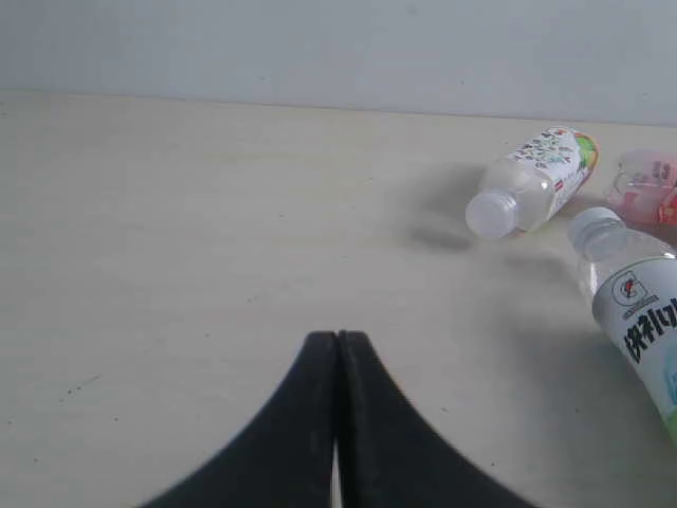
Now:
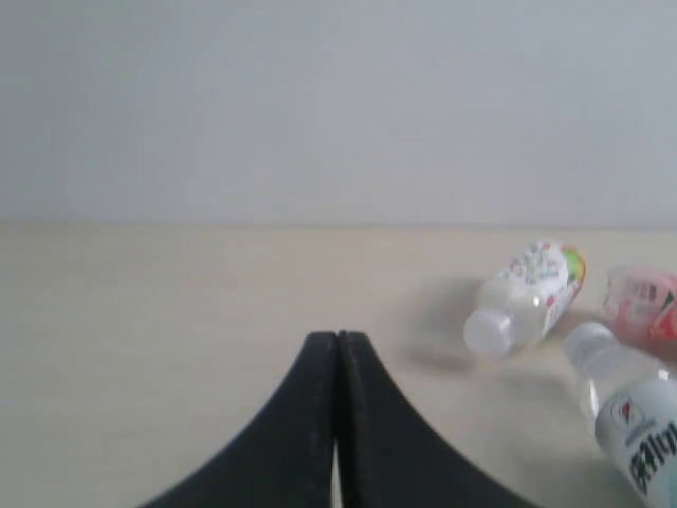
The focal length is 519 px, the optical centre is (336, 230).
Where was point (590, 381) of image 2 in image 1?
[591, 262]
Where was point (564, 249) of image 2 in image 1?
[578, 135]
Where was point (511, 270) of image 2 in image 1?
[521, 153]
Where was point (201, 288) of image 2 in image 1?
[198, 164]
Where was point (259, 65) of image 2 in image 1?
out of view
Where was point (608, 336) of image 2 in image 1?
[614, 220]
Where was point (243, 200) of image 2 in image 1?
[240, 75]
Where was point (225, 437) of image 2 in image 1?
[226, 304]
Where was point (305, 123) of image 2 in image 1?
out of view
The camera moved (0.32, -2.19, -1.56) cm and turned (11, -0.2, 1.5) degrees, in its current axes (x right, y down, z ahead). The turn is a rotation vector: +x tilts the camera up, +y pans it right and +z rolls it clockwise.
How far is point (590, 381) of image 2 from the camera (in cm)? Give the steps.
In image 1: (591, 262)
Lens distortion: small
With the camera's turn undone = (591, 262) rotated by (-11, 0.2, -1.5) degrees = (603, 358)
Shift in y = 358 - 381 = -23 px
Pixels from centre = 358 - 230 = 128 px
Depth = (focal length · move down - pixels from centre · move ahead) / shift = (519 · (-2.19) - 128 · (-1.56)) / (-23) = (-1136.61 - (-199.68)) / (-23) = -936.93 / (-23) = 40.7 cm
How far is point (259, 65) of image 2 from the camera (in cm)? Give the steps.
In image 1: out of view, so can't triangulate
Depth by eye ≈ 59.3 cm
